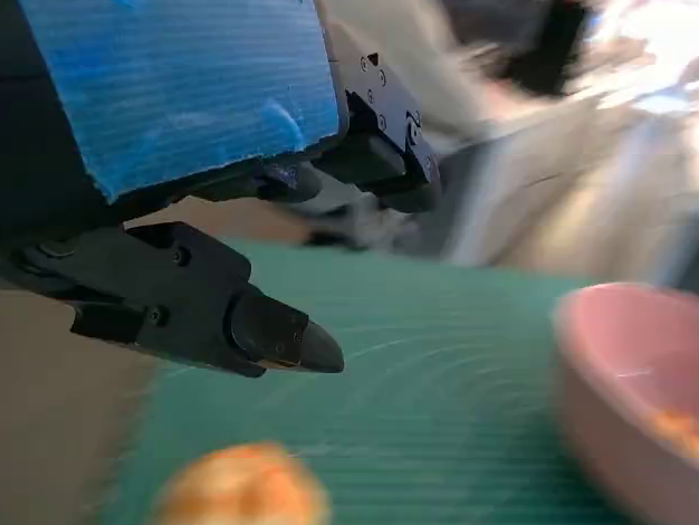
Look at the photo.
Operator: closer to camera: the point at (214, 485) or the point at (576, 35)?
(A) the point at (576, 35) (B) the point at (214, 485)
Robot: (B) the point at (214, 485)
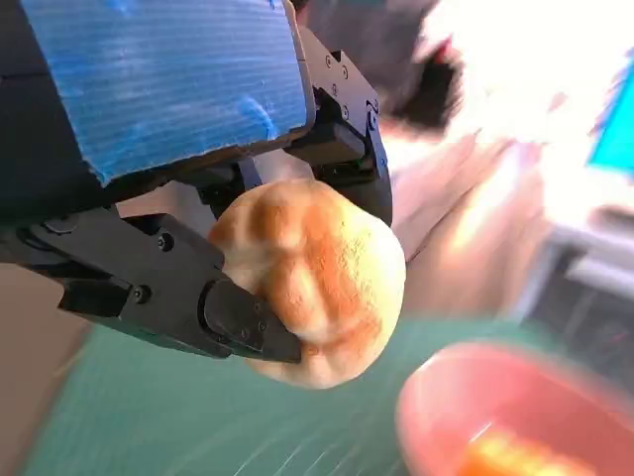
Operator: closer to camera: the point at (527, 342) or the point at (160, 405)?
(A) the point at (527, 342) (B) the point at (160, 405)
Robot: (B) the point at (160, 405)
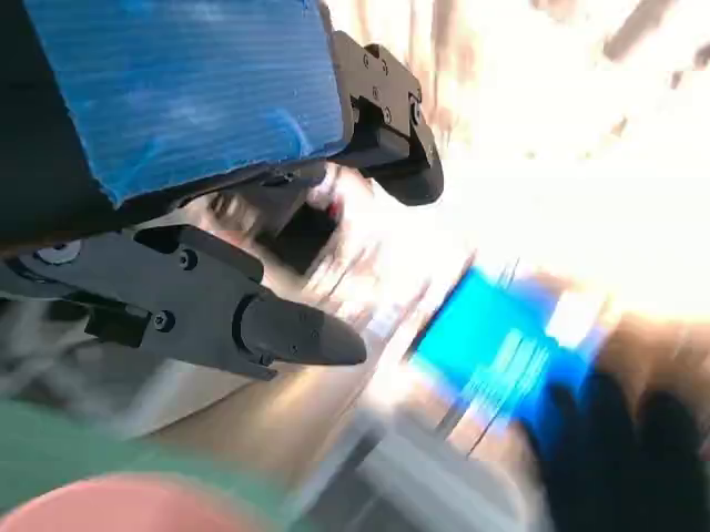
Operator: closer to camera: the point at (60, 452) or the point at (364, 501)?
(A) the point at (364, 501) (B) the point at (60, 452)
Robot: (B) the point at (60, 452)
